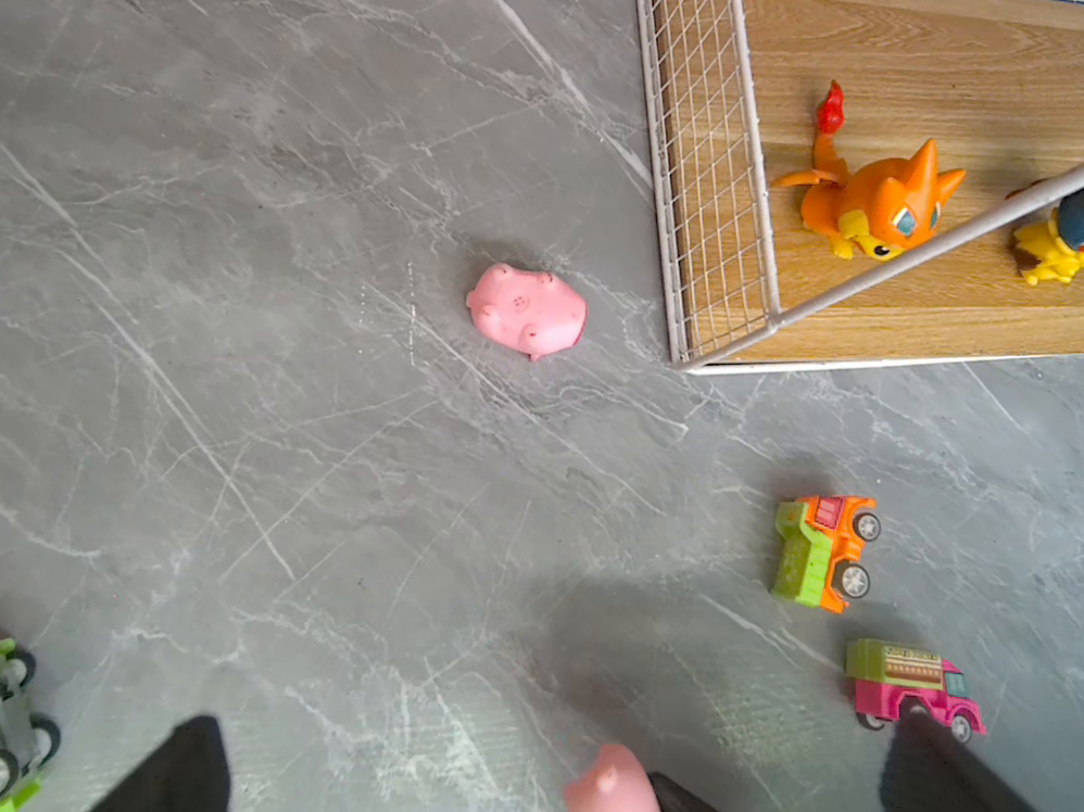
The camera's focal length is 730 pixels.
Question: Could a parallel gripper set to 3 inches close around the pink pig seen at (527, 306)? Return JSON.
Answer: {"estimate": true}

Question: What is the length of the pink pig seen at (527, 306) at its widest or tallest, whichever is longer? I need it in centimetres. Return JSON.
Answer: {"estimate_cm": 4.5}

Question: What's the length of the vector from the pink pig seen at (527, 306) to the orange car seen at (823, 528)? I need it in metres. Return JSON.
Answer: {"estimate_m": 0.151}

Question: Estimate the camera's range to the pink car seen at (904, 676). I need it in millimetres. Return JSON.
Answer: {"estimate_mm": 300}

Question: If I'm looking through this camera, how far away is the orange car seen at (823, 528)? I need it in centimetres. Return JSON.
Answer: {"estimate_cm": 30.4}

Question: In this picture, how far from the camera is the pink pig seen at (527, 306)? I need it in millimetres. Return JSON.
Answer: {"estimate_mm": 285}

